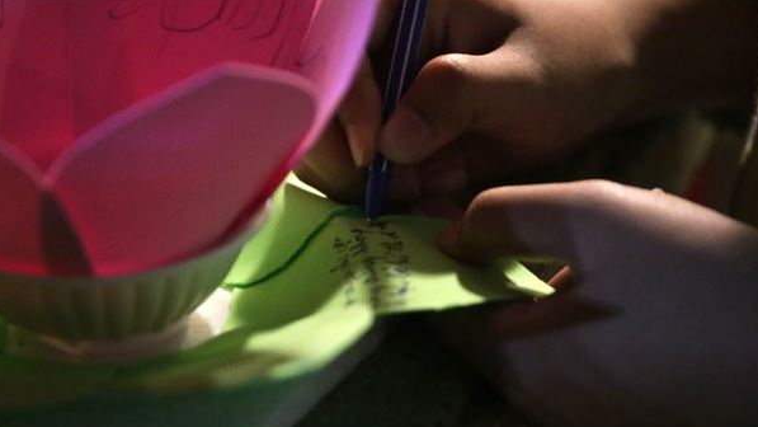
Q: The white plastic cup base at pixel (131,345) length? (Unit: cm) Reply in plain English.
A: I'd say 5.6 cm.
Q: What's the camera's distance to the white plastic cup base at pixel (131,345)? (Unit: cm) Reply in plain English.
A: I'd estimate 34.6 cm.
